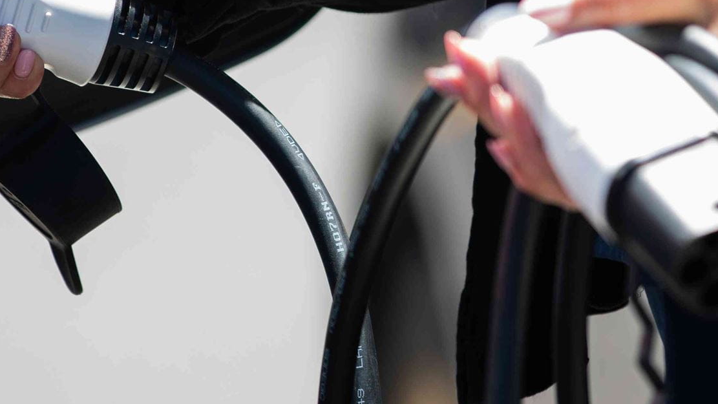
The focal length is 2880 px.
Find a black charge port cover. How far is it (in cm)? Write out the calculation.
Position in the image: (50, 184)
Edges: (19, 127), (80, 292)
Apparent size = sqrt((80 - 19)^2 + (292 - 127)^2) = 176 px
Actual size: about 7.6 cm
Depth = focal length * actual size / apparent size = 2880 * 7.6 / 176 = 124.4 cm
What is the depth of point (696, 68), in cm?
91.8
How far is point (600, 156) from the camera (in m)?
0.904
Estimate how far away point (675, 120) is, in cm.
90.4
